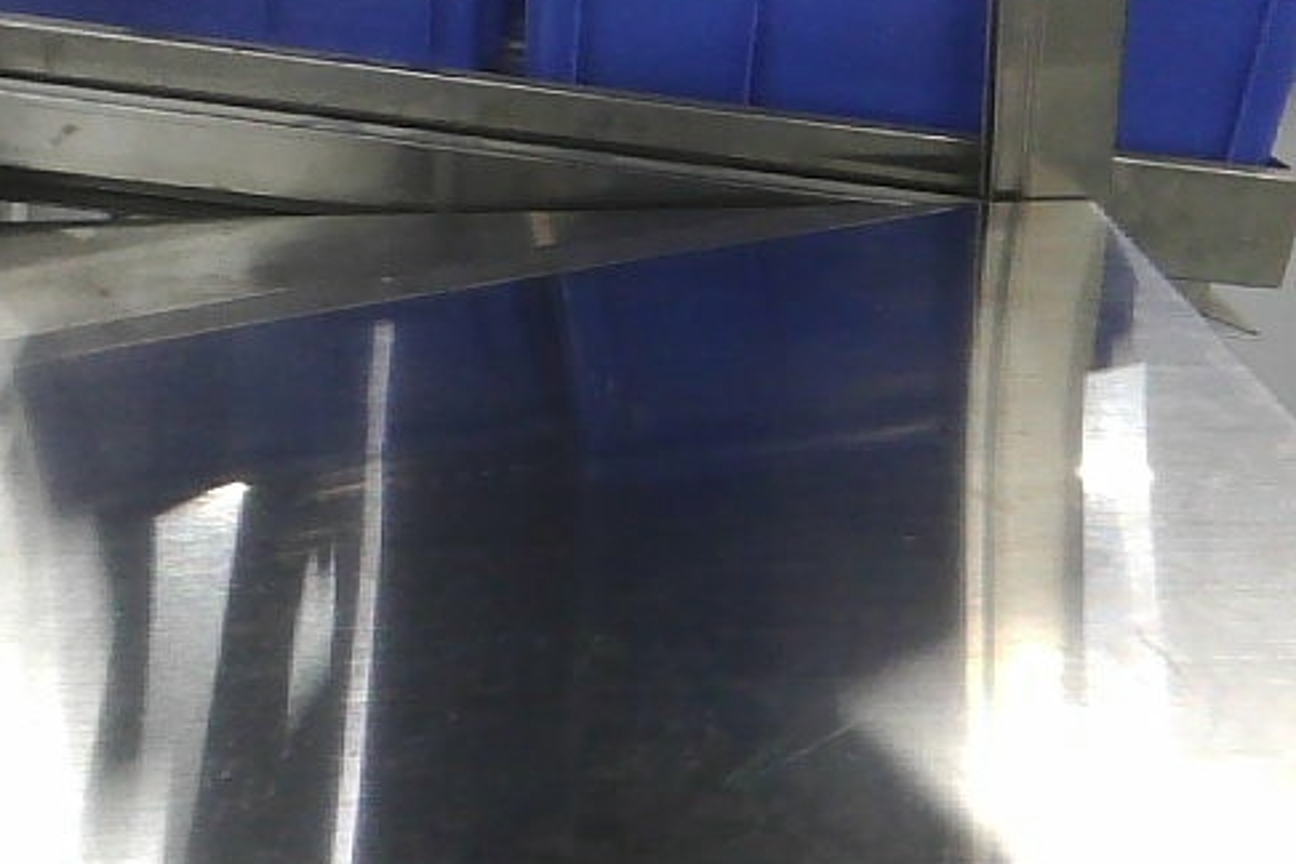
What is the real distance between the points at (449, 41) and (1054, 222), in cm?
40.5
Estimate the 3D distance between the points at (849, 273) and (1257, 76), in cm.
26.8
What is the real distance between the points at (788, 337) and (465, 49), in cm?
28.2
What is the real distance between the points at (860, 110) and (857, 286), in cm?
10.8
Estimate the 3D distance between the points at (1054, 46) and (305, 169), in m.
0.403
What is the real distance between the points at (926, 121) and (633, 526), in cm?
45.4
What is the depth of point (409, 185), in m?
0.707
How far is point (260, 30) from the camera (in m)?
0.833
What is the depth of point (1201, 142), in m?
0.787
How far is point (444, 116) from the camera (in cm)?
73.7
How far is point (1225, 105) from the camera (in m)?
0.783
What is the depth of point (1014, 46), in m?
0.686
